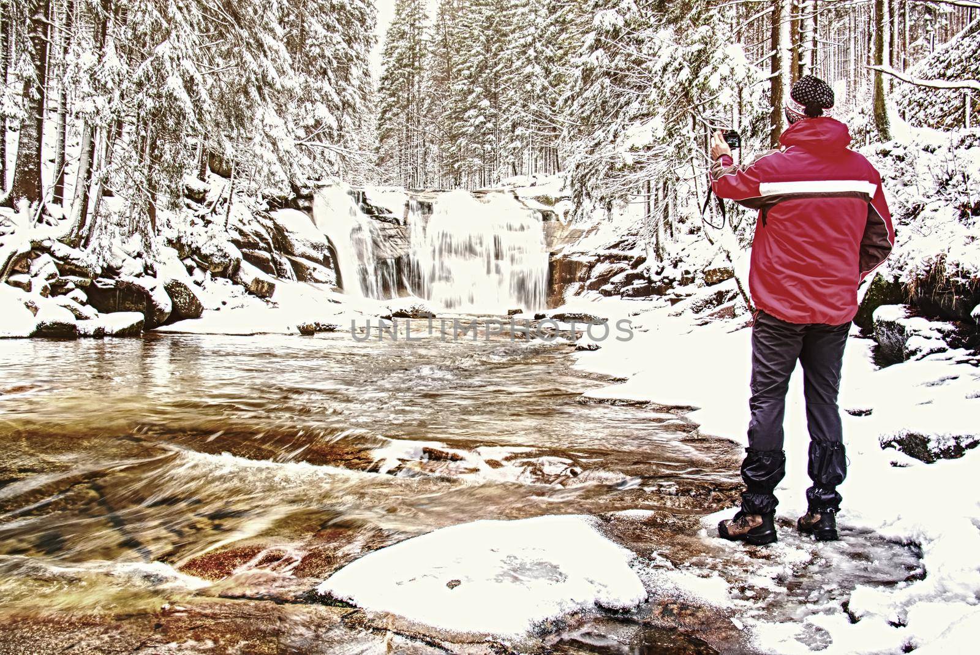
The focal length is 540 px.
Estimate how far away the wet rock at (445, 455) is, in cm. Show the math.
Opposite edges: (422, 450), (463, 459)
Actual span ~ 34.0 cm
Apparent span = sqrt((463 - 422)**2 + (459 - 450)**2) = 42 px
Depth = focal length * actual span / apparent span = 540 * 34.0 / 42 = 437.1 cm
